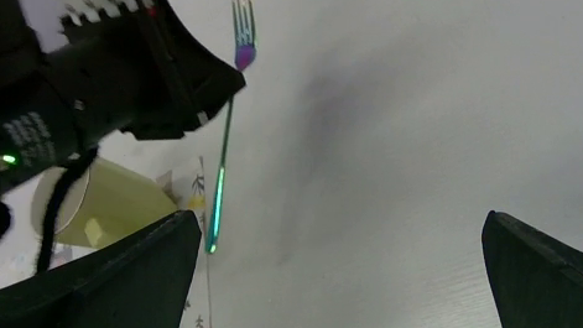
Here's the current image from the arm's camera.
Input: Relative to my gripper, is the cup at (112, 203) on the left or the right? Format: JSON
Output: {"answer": "left"}
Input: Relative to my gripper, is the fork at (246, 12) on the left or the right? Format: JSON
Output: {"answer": "left"}
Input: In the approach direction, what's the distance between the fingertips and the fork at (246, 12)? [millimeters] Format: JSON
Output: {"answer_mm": 285}
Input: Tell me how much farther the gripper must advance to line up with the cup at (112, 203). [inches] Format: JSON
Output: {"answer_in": 6.2}
